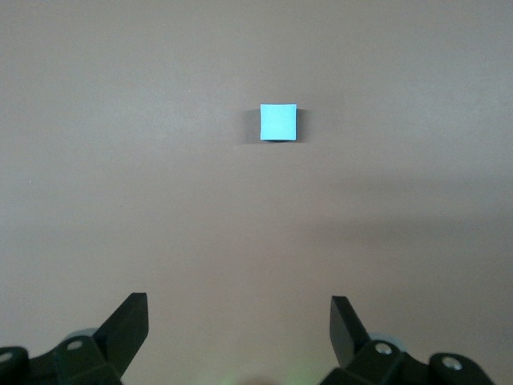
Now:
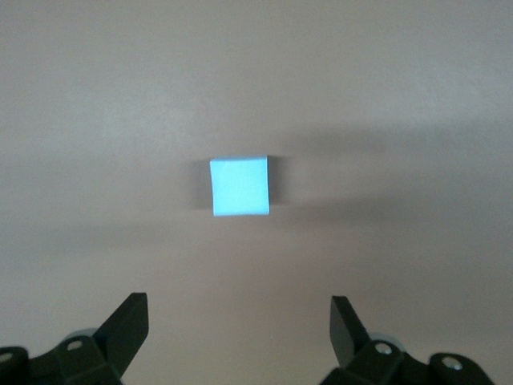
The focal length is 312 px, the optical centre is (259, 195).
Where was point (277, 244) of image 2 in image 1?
[300, 169]
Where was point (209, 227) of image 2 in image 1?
[255, 156]
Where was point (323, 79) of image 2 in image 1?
[335, 59]
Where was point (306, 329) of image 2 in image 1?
[317, 232]
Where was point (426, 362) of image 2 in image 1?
on the gripper
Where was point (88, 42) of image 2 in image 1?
[187, 32]
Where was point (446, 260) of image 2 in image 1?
[416, 186]
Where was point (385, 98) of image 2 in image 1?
[375, 73]
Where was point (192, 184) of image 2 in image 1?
[246, 125]
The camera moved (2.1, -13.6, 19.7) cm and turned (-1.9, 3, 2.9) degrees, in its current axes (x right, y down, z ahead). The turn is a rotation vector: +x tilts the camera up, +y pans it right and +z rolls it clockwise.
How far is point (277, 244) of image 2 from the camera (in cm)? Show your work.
In image 1: (300, 169)
Lens distortion: small
Without the rotation = (300, 169) rotated by (1.9, -3, -2.9) degrees = (282, 157)
Disparity in y = 157 - 244 = -87 px
Pixels from centre = 157 - 195 = -38 px
Depth = (focal length * move down - pixels from centre * move ahead) / disparity = (312 * (-13.6) - (-38) * 19.7) / (-87) = (-4243.2 - (-748.6)) / (-87) = -3494.6 / (-87) = 40.2 cm
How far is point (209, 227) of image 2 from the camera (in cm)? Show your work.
In image 1: (255, 156)
Lens distortion: small
Without the rotation = (255, 156) rotated by (1.9, -3, -2.9) degrees = (236, 146)
Disparity in y = 146 - 227 = -81 px
Pixels from centre = 146 - 195 = -49 px
Depth = (focal length * move down - pixels from centre * move ahead) / disparity = (312 * (-13.6) - (-49) * 19.7) / (-81) = (-4243.2 - (-965.3)) / (-81) = -3277.9 / (-81) = 40.5 cm
